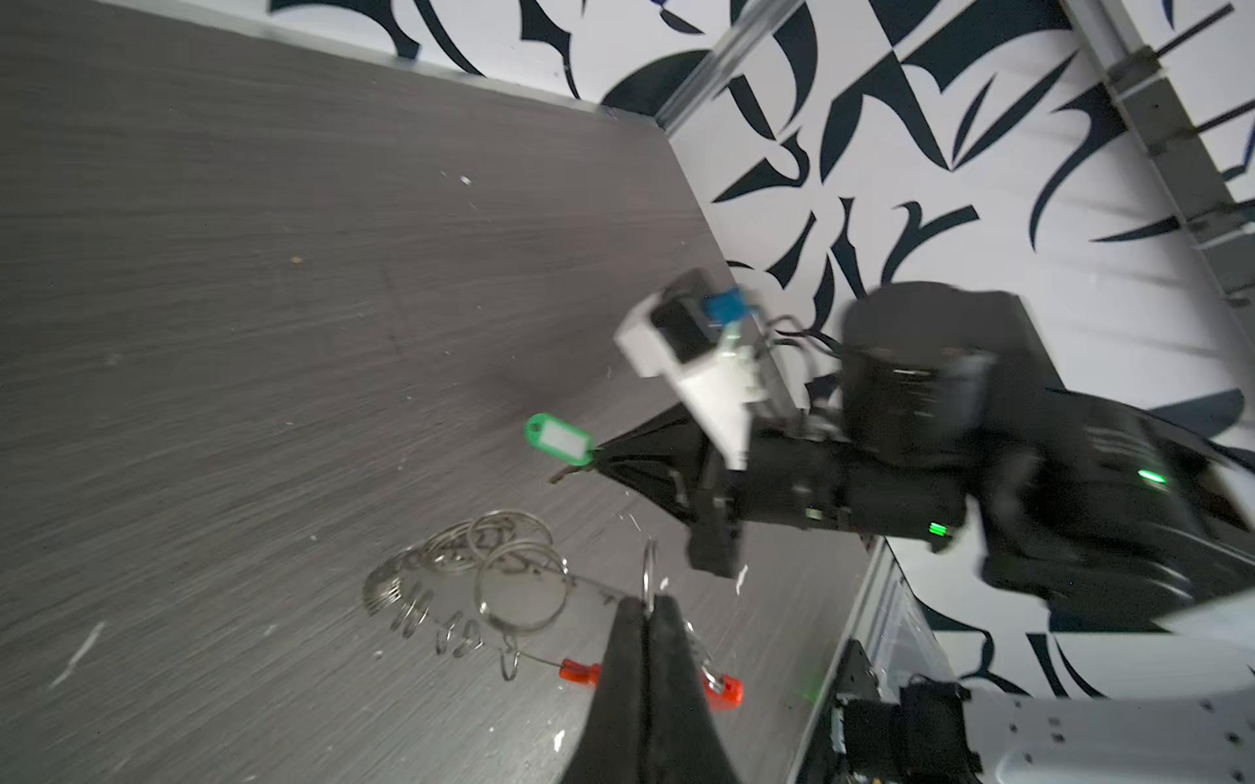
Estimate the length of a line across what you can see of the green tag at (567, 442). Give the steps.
Physical size ≈ 4.8 cm
Endpoints: (527, 423), (592, 455)
Size in the image = √((592 − 527)² + (455 − 423)²) = 72 px
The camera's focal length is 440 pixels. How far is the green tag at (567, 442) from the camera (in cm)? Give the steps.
Depth = focal length × physical size ÷ size in the image = 440 × 4.8 ÷ 72 = 29.3 cm
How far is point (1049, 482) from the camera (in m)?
0.185
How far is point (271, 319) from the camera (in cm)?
26.7
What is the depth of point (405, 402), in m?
0.303
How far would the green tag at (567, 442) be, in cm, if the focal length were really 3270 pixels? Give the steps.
Depth = focal length × physical size ÷ size in the image = 3270 × 4.8 ÷ 72 = 218.0 cm
